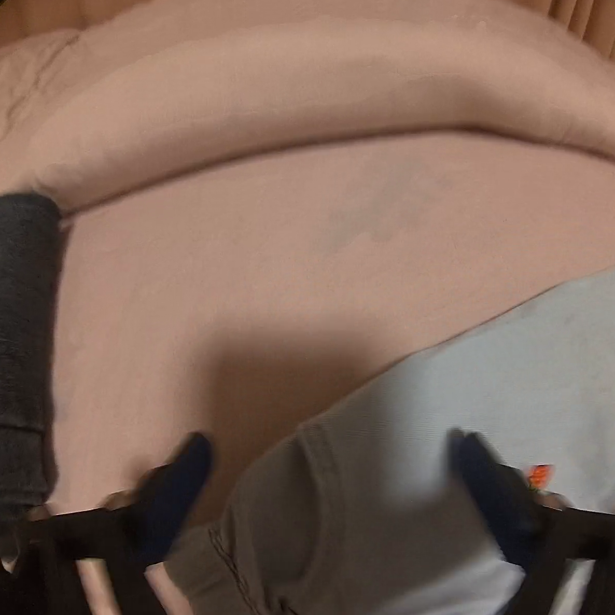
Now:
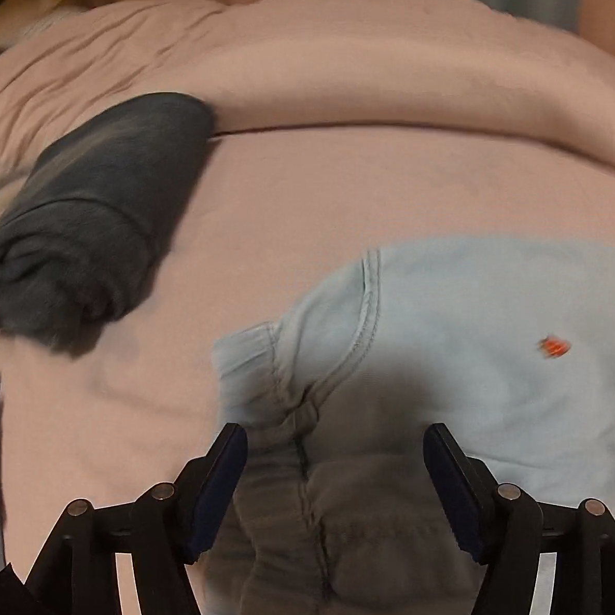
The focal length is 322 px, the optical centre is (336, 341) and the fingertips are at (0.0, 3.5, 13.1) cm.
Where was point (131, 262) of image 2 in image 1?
[23, 466]
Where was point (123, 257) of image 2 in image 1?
[13, 468]
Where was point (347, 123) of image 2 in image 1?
[208, 162]
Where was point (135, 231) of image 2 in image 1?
[9, 432]
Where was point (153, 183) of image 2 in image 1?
[1, 357]
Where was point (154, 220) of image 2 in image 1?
[22, 406]
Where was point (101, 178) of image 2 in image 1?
out of view
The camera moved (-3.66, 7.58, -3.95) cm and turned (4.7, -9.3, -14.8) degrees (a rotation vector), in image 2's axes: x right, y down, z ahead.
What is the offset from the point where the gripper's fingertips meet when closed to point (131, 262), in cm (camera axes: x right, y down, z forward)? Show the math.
Same point in image 1: (23, 466)
Lens distortion: too large to triangulate
Estimated depth ≈ 16.9 cm
Right of the camera ≈ -12.9 cm
Down from the camera ≈ -5.0 cm
From the fingertips = (right, down, depth) - fingertips = (-12.9, -5.0, 16.9) - (0.0, 3.5, 13.1) = (-12.9, -8.5, 3.8) cm
Between the fingers? no
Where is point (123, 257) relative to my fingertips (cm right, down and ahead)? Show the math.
Same point in image 1: (13, 468)
Lens distortion: too large to triangulate
Estimated depth ≈ 16.3 cm
Right of the camera ≈ -13.2 cm
Down from the camera ≈ -5.2 cm
From the fingertips = (right, down, depth) - fingertips = (-13.2, -5.2, 16.3) - (0.0, 3.5, 13.1) = (-13.2, -8.7, 3.2) cm
Between the fingers? no
